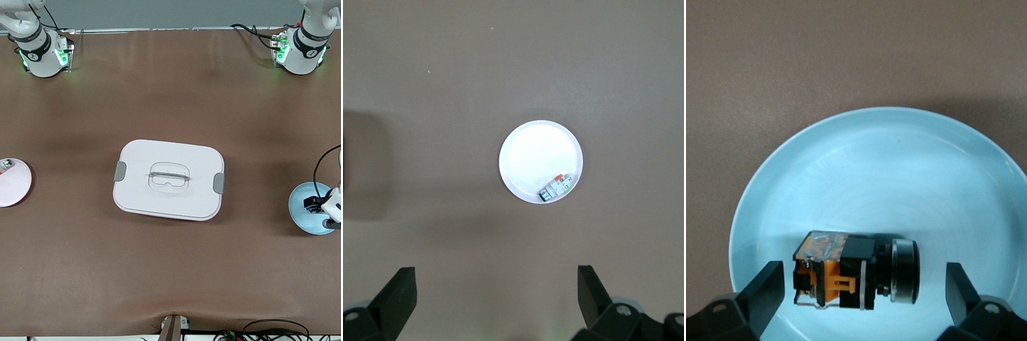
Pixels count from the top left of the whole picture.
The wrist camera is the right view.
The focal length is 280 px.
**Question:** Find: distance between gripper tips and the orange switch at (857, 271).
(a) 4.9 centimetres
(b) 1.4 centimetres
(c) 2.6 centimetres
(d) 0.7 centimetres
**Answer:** c

